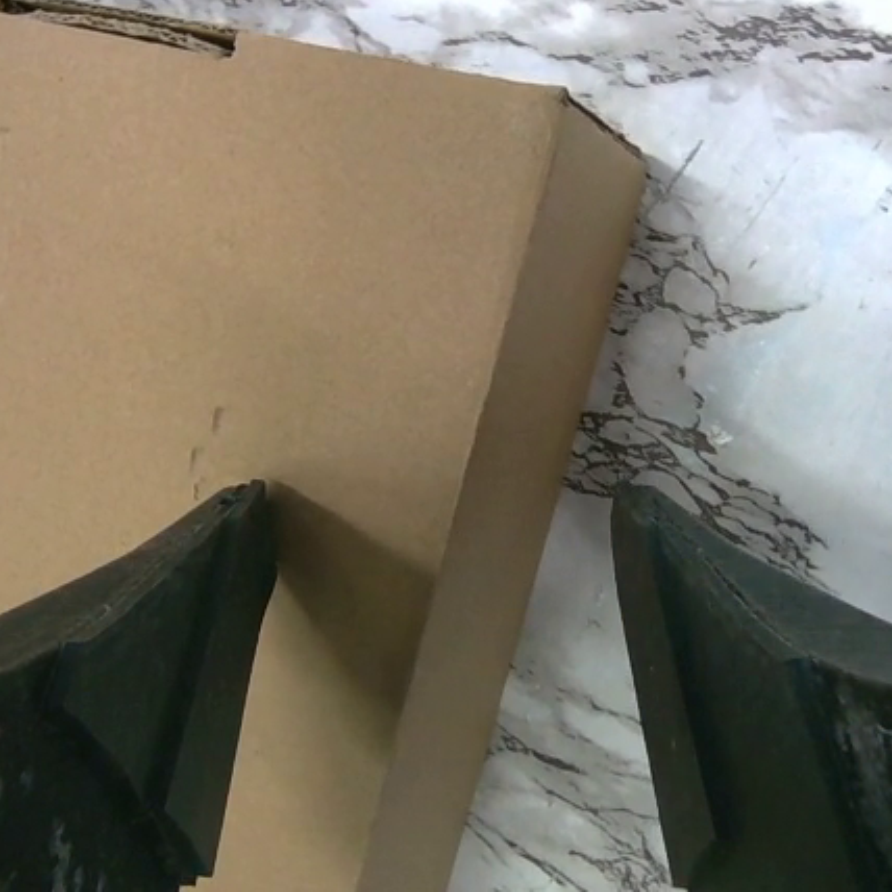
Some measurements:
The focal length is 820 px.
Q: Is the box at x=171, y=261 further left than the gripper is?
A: Yes.
